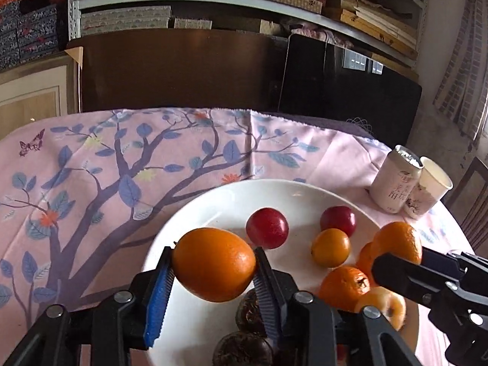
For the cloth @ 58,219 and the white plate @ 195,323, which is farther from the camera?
cloth
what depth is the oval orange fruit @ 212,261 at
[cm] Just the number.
9.7
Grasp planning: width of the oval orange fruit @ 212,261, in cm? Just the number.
3.8
